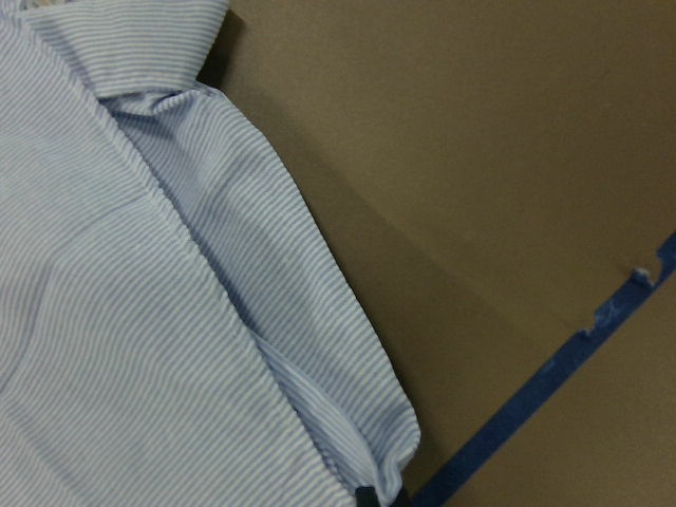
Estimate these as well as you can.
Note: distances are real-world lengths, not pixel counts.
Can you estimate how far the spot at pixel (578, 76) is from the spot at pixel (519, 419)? 13.7 centimetres or so.
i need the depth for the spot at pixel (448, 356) Estimated at 19.4 centimetres.
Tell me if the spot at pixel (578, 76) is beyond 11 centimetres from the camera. Yes.
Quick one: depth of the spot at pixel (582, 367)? 18.5 centimetres from the camera.
